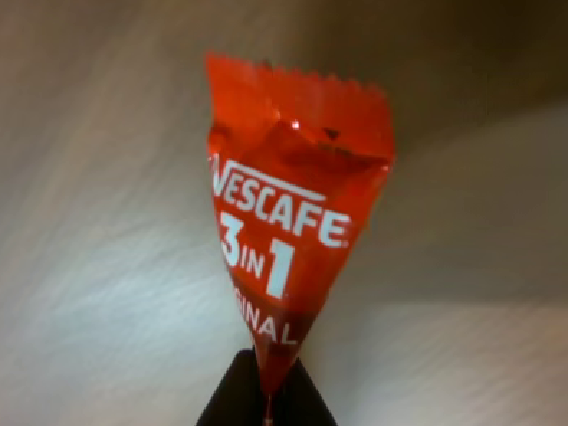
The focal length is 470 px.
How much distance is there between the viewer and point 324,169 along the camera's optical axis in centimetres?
7.1

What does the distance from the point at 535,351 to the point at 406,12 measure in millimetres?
78

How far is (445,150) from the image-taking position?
9.4 cm

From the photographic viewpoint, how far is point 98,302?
0.133 meters

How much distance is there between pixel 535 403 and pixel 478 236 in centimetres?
4.4

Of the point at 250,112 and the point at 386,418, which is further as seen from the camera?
the point at 386,418

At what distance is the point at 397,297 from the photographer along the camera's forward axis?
10.9 centimetres

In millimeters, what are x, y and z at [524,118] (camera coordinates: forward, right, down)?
(89, 45, -18)

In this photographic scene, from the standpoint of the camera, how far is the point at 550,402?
0.109 m

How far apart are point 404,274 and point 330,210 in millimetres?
42

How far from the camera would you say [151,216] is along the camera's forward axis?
118 mm

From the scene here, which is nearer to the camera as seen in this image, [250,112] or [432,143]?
[250,112]

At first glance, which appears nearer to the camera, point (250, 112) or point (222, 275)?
point (250, 112)

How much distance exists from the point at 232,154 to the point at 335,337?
0.062m

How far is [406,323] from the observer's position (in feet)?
0.362

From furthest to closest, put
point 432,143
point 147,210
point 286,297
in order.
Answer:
point 147,210 → point 432,143 → point 286,297

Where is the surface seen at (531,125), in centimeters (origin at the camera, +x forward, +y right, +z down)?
(8.9, 4.7, -1.7)

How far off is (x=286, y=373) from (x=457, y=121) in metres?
0.057

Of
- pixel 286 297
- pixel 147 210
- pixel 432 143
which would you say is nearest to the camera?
pixel 286 297

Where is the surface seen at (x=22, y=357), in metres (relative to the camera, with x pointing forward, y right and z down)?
(0.150, -0.086, 0.047)

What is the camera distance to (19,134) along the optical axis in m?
0.119

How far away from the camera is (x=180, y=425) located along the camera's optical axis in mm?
142
